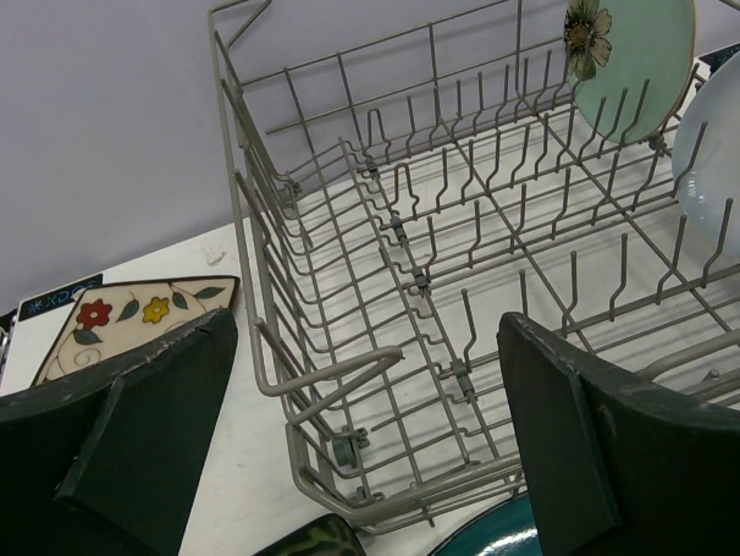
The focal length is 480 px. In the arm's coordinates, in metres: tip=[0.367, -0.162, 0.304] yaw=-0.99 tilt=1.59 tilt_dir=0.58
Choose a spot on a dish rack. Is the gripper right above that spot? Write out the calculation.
Dish rack: pixel (388, 249)
Going straight down, the gripper lands at: (429, 510)
Error right in the picture ≈ -0.033 m
Error up in the picture ≈ 0.269 m
Picture right, in the arm's axes = (cos(yaw), sin(yaw)) = (cos(-0.99), sin(-0.99)) = (0.549, -0.836)
Picture up, in the arm's axes = (-sin(yaw), cos(yaw)) = (0.836, 0.549)
Move = error right × picture right + error up × picture up = -0.033 × (0.549, -0.836) + 0.269 × (0.836, 0.549) = (0.207, 0.175) m
Goal = tip + move = (0.367, -0.162) + (0.207, 0.175) = (0.574, 0.013) m
Distance to move = √(0.207² + 0.175²) = 0.271 m
Lined up (within 0.02 m)? 0.271 ≥ 0.02, so no
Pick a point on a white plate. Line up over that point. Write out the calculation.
White plate: pixel (739, 161)
Going straight down, the gripper lands at: (429, 510)
Error right in the picture ≈ 0.295 m
Error up in the picture ≈ 0.266 m
Picture right, in the arm's axes = (cos(yaw), sin(yaw)) = (cos(-0.99), sin(-0.99)) = (0.549, -0.836)
Picture up, in the arm's axes = (-sin(yaw), cos(yaw)) = (0.836, 0.549)
Move = error right × picture right + error up × picture up = 0.295 × (0.549, -0.836) + 0.266 × (0.836, 0.549) = (0.384, -0.101) m
Goal = tip + move = (0.367, -0.162) + (0.384, -0.101) = (0.751, -0.263) m
Distance to move = √(0.384² + (-0.101)²) = 0.397 m
Lined up before moving (within 0.02 m)? 0.397 ≥ 0.02, so no
